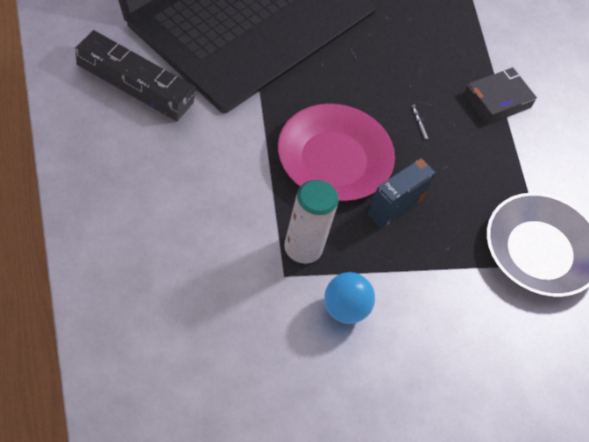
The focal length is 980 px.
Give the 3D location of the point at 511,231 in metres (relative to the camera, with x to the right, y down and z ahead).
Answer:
(0.308, 0.016, 1.402)

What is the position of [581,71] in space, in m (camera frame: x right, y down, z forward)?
(0.461, -0.240, 1.590)

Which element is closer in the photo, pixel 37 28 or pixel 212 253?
pixel 212 253

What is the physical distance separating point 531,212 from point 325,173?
301mm

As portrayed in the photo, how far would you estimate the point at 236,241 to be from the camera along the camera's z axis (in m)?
1.34

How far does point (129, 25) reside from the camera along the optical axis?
150.6cm

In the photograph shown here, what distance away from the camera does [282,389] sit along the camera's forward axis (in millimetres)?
1235

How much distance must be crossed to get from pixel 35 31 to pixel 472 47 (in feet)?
2.26

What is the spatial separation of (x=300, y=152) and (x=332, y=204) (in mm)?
214

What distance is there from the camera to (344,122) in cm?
145.6

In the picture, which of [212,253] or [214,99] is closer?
[212,253]

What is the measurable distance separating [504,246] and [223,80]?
479 millimetres

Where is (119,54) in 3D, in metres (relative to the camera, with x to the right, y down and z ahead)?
(-0.257, -0.244, 1.431)

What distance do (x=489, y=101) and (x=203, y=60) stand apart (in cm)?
43.7

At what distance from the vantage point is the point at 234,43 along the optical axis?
150.7cm

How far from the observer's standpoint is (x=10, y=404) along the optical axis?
207.6 cm

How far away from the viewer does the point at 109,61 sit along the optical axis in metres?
1.42

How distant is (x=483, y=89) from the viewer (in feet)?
4.93

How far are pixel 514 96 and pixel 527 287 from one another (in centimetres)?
32.7

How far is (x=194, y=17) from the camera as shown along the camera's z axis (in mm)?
1523
